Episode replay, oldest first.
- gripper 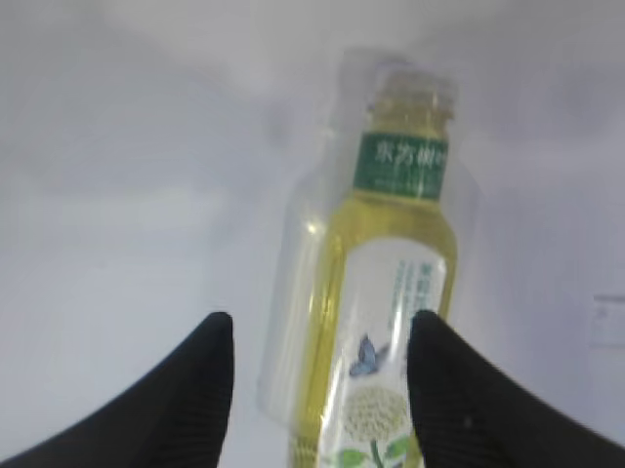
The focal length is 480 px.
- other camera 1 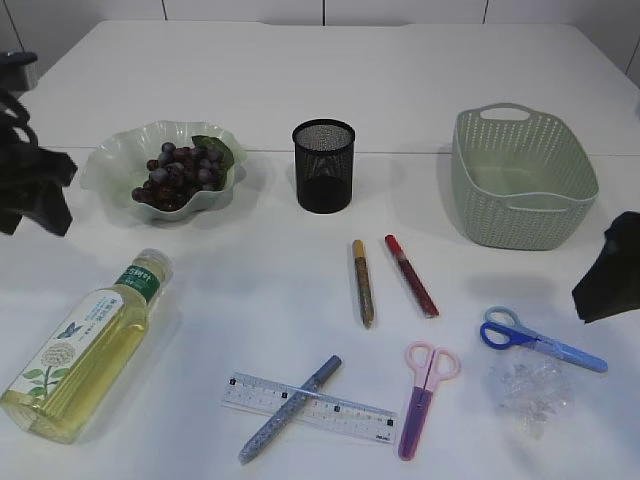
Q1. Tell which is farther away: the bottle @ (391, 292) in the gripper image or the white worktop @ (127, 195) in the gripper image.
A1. white worktop

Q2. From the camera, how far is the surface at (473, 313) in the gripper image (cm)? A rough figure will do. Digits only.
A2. 27

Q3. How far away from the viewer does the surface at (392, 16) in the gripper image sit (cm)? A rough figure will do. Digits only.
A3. 25

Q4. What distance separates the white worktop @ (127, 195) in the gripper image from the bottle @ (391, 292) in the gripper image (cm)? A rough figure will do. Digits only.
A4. 14

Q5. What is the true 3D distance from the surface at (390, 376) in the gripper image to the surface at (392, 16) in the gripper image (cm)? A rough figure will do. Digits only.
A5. 18

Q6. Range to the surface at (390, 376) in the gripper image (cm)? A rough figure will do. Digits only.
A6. 20

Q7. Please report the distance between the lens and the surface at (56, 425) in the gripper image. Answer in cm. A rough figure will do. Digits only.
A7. 26

